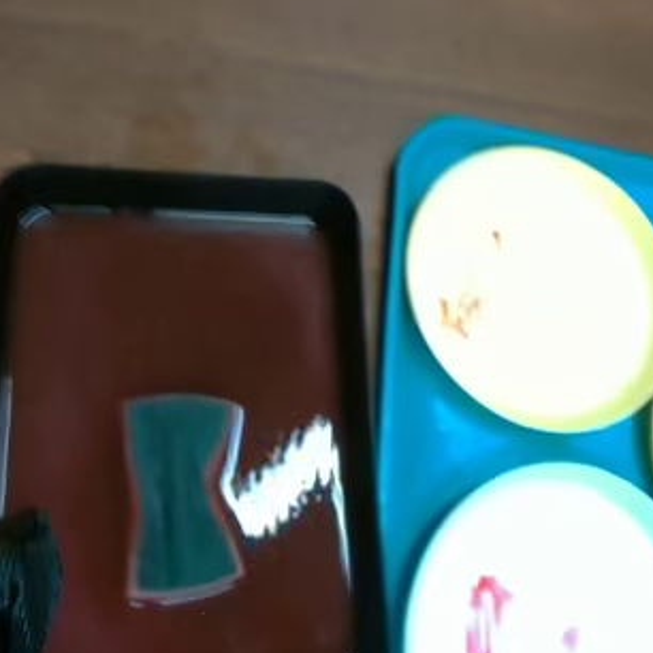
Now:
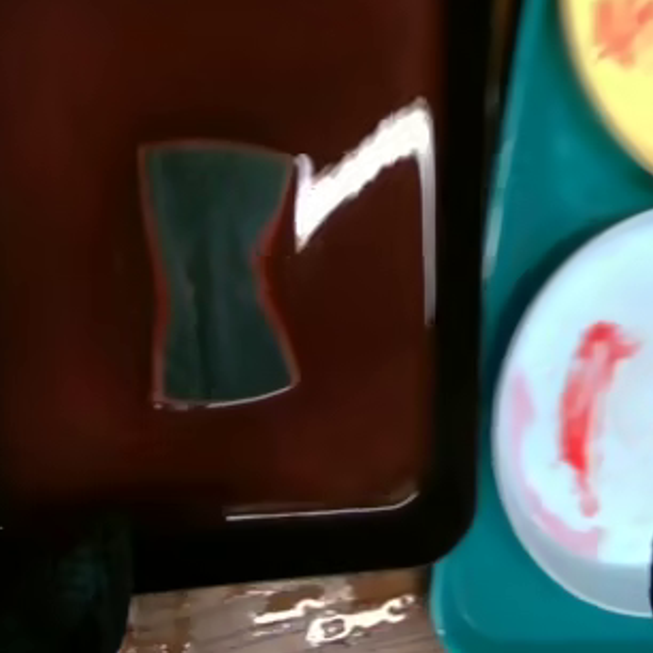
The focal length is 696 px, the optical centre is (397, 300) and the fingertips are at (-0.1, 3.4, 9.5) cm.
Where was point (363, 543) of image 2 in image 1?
out of view
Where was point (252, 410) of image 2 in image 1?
[208, 605]
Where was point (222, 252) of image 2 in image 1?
[182, 471]
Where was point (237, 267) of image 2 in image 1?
[194, 482]
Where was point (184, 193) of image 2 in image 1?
[155, 427]
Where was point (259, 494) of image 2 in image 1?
out of view
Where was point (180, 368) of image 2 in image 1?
[150, 563]
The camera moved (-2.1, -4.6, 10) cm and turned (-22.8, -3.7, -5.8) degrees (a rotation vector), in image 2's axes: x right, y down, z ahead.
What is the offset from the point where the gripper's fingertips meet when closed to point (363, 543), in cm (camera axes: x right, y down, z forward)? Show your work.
In image 1: out of view, so can't triangulate
Estimated depth ~ 28.8 cm
Right of the camera = (x - centre x) * depth / focal length = (363 - 397) * 28.8 / 696 = -1.4 cm
Down from the camera = (y - centre y) * depth / focal length = (543 - 300) * 28.8 / 696 = 10.1 cm
From the fingertips = (right, down, depth) - fingertips = (-1.4, 10.1, 28.8) - (-0.1, 3.4, 9.5) = (-1.3, 6.7, 19.3) cm
Between the fingers? no
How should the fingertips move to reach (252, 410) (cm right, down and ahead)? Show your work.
In image 1: (208, 605)
Lens distortion: small
Corrected for the turn = (208, 605) rotated by (22.8, 3.7, 5.8) degrees = (255, 293)
Disparity in y = 293 - 410 = -117 px
Pixels from centre = 293 - 300 = -7 px
Depth = (focal length * move down - pixels from centre * move ahead) / disparity = (696 * (-4.6) - (-7) * 10) / (-117) = (-3201.6 - (-70)) / (-117) = -3131.6 / (-117) = 26.8 cm
Right of the camera = (x - centre x) * depth / focal length = (252 - 397) * 26.8 / 696 = -5.6 cm
Down from the camera = (y - centre y) * depth / focal length = (410 - 300) * 26.8 / 696 = 4.2 cm
From the fingertips = (right, down, depth) - fingertips = (-5.6, 4.2, 26.8) - (-0.1, 3.4, 9.5) = (-5.5, 0.8, 17.3) cm
Between the fingers? no
